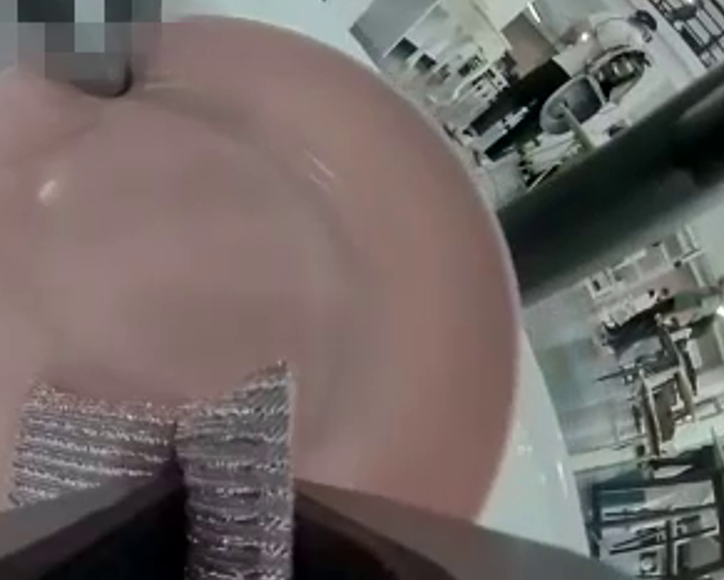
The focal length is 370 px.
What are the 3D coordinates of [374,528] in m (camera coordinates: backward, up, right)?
(-0.071, -0.047, 0.005)

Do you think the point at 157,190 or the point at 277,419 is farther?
the point at 157,190

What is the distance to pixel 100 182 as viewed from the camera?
0.12 m

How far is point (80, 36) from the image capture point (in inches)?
3.62

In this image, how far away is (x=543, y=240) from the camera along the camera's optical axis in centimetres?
13.6

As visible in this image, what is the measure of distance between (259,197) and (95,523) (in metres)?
0.12

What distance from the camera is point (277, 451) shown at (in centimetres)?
7.6

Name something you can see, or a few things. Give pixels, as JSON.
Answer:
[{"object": "silver scrubber", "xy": [175, 459]}]

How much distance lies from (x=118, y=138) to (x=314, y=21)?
17.6cm

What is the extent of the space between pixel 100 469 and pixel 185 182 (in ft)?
0.37

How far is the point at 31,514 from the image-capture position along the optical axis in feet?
0.17

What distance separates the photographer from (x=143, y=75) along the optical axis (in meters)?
0.13

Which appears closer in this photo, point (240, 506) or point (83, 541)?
point (83, 541)

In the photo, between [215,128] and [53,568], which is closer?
[53,568]

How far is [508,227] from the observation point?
0.15 meters

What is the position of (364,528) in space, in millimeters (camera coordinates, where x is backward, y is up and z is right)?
(-70, -48, 3)

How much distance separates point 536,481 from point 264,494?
0.15 m

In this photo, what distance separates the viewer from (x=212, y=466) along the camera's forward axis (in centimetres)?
7.8
